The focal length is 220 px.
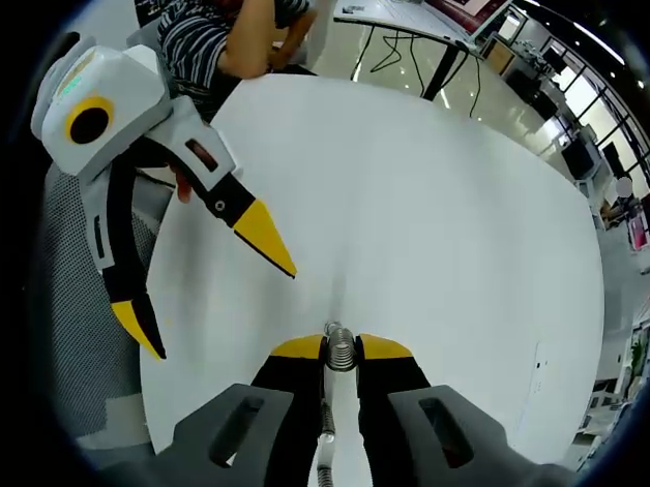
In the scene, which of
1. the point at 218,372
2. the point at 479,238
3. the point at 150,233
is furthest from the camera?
the point at 479,238

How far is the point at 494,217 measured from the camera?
258 millimetres

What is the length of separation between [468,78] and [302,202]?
345.8cm

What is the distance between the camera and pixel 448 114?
0.326 metres

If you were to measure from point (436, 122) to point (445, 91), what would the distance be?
2.198 m

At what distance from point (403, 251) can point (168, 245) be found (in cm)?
27.2

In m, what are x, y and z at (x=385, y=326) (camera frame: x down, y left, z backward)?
(0.084, -0.060, -0.204)

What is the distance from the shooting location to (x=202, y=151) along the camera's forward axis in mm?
106

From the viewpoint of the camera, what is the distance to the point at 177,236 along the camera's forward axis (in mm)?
216

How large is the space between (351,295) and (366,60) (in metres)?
2.315

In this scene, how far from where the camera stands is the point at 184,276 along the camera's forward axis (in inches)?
8.01

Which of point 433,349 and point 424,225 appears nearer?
point 433,349

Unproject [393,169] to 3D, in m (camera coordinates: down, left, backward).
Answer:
(-0.097, -0.089, -0.265)

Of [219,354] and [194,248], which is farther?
[194,248]

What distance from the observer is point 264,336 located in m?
0.193

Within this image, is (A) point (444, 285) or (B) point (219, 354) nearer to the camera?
(B) point (219, 354)

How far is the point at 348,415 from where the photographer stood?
0.171m

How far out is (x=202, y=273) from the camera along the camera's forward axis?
207 mm

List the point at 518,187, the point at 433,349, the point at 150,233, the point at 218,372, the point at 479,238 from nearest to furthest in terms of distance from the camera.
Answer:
the point at 218,372 → the point at 433,349 → the point at 150,233 → the point at 479,238 → the point at 518,187

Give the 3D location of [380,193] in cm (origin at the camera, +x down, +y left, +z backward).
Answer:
(-5.9, -6.6, -25.1)

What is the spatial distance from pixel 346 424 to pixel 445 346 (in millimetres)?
137

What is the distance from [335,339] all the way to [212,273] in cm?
15.7

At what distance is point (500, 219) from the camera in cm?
25.9
